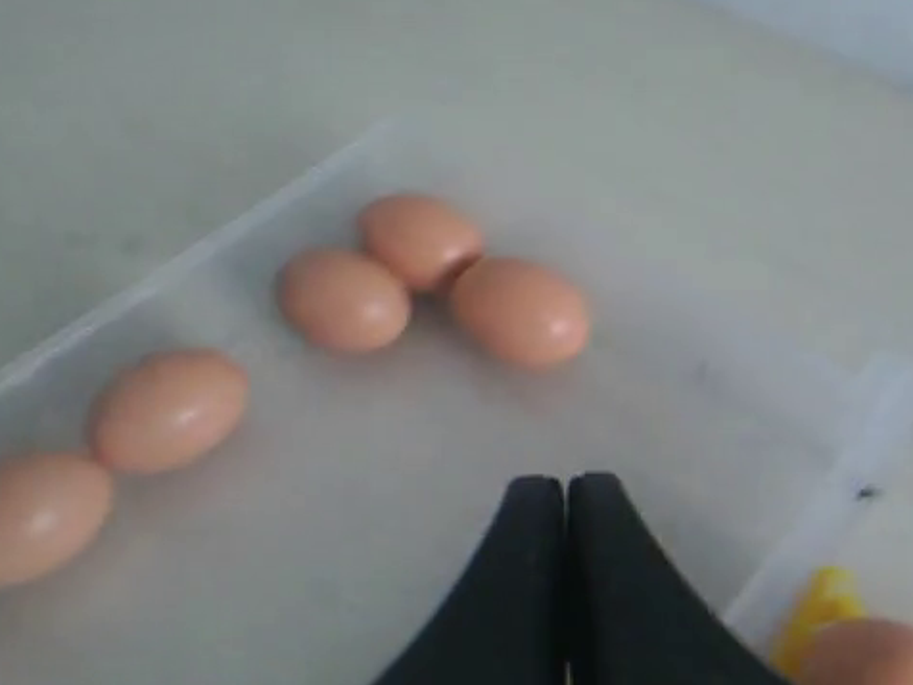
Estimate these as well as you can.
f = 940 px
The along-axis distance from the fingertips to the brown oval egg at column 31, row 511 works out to 15.9 centimeters.
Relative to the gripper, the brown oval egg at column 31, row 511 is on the left.
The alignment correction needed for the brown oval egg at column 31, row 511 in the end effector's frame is 16.4 centimeters to the left and 10.0 centimeters down.
